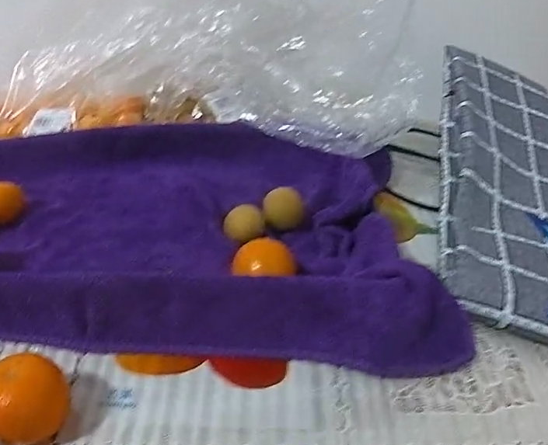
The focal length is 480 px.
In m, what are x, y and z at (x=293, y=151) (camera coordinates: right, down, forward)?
(0.016, -0.054, 0.367)

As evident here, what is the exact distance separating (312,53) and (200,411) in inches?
12.40

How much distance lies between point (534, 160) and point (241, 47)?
269mm

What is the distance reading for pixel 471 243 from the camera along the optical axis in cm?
27.8

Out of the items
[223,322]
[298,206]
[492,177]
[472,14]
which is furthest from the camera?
[472,14]

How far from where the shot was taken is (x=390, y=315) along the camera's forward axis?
20.7 cm

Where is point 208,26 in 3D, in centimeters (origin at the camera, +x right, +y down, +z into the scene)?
(-5.1, -19.6, 44.4)

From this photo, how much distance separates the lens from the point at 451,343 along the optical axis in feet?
0.719

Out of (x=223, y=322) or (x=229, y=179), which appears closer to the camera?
(x=223, y=322)

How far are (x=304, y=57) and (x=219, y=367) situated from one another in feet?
0.950

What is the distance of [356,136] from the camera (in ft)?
1.151

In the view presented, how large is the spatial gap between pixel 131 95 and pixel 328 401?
37.6 cm

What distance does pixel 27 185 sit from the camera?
36.1 cm

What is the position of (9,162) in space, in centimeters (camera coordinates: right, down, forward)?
(-22.2, -6.3, 37.2)

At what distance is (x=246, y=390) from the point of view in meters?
0.202

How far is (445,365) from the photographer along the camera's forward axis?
215 mm

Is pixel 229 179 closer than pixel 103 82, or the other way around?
pixel 229 179

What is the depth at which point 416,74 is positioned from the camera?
36.8cm

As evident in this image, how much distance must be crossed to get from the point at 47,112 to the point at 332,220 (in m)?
0.324

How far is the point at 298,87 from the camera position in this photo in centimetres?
39.8

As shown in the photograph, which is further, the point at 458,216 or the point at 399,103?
the point at 399,103

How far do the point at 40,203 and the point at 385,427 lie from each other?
28.7 cm

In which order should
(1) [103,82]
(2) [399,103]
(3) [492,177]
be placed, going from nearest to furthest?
(3) [492,177]
(2) [399,103]
(1) [103,82]
